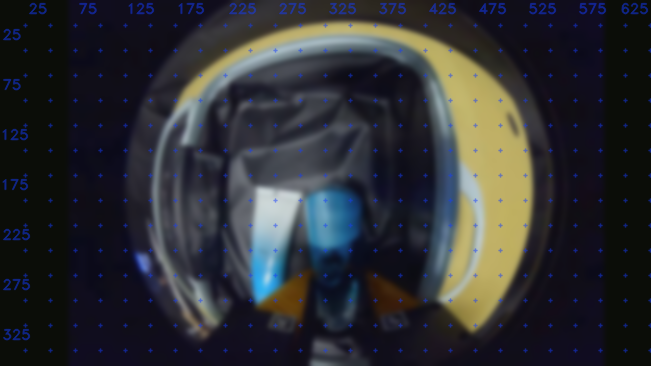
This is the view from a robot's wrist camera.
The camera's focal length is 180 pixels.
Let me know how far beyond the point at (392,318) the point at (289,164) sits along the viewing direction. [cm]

The point at (289,164) is 13.7 centimetres farther back.

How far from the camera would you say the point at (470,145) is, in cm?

The camera is 18.2 centimetres from the point at (470,145).

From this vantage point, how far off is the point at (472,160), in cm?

Looks like 18.0 centimetres.

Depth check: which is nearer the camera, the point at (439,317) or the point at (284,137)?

The point at (439,317) is closer.

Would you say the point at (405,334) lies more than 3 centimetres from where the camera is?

Yes

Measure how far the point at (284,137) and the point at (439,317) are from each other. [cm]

I get 22.5 centimetres.

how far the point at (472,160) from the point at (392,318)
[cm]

My estimate is 22.8 centimetres.

